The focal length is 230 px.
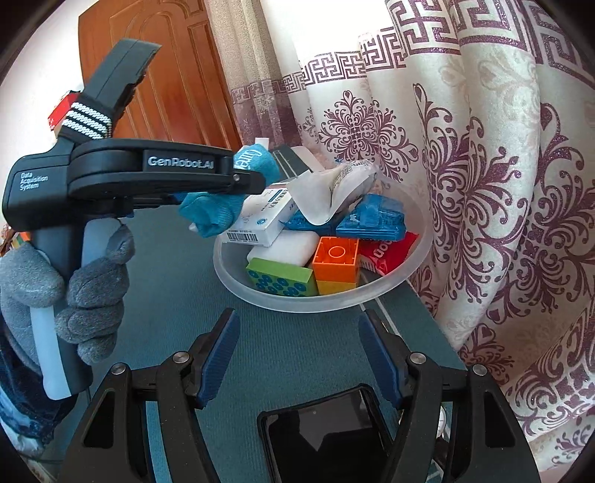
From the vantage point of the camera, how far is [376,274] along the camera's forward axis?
0.196m

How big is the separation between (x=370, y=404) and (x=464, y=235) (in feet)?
0.376

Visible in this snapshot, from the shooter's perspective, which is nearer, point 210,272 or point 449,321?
point 449,321

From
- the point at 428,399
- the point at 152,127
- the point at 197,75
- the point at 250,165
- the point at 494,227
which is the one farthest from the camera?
the point at 152,127

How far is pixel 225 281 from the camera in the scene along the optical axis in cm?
18.7

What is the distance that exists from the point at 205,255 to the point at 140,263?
0.461 feet

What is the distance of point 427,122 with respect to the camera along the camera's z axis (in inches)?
4.64

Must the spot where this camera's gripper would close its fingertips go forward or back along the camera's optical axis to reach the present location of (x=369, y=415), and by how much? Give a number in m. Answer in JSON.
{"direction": "back", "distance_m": 0.025}

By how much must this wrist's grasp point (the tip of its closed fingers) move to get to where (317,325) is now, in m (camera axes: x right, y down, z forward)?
(0.014, 0.022, 0.046)

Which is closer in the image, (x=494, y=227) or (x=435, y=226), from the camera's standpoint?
(x=494, y=227)

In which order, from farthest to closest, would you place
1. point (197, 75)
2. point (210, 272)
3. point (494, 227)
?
point (197, 75), point (210, 272), point (494, 227)

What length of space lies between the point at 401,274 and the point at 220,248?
0.172 m

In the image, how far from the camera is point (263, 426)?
0.113 metres

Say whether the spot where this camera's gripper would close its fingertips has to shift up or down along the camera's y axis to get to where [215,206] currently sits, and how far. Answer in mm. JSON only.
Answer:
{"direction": "up", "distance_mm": 67}

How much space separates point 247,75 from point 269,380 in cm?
69.8

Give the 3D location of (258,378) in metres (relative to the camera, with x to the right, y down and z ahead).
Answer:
(-0.030, 0.094, 0.149)

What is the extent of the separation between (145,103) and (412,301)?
49.92 inches

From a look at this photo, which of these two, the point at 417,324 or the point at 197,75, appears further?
the point at 197,75

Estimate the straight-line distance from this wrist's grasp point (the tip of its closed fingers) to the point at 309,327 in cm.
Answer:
5.3

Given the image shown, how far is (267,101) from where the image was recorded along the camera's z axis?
0.528 m

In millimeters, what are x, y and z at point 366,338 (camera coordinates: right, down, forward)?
(32, 41, 100)

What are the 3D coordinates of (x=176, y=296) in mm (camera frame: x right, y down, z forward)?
(-142, 52, 237)

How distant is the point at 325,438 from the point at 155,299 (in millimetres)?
245

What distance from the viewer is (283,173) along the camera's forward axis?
0.434m

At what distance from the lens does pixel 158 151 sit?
79mm

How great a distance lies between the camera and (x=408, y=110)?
0.586 feet

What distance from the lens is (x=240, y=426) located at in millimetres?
121
